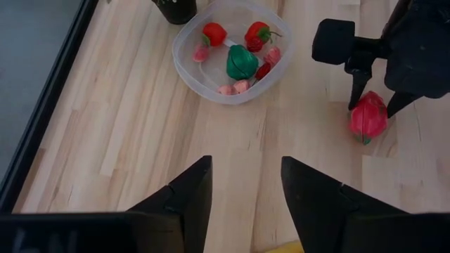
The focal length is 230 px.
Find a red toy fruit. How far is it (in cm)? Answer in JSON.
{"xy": [368, 125], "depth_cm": 30.3}
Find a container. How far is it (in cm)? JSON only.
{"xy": [235, 13], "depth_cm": 41.3}
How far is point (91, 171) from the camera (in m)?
0.37
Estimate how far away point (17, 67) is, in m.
1.60
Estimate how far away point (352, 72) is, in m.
0.27
